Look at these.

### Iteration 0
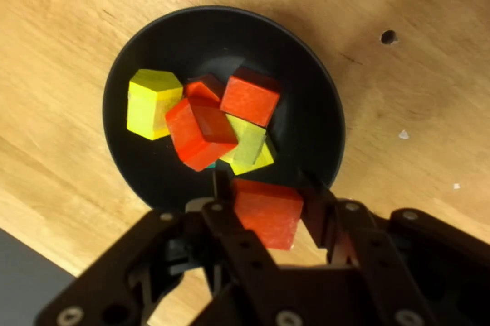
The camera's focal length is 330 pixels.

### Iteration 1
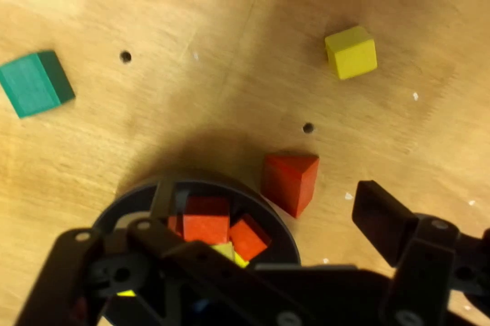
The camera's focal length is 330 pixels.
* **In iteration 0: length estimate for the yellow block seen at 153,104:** 52 mm
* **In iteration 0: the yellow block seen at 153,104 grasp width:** 32 mm
